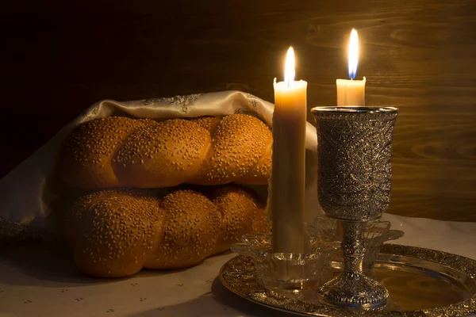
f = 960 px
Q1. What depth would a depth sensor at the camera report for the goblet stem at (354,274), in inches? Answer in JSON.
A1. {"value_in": 26.8}

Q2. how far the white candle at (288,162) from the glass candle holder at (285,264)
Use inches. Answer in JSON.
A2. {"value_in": 2.9}

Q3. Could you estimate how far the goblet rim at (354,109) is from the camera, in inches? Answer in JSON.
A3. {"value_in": 25.9}

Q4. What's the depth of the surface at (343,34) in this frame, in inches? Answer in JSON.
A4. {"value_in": 36.9}

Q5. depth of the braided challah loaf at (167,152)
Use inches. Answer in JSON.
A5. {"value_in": 30.6}

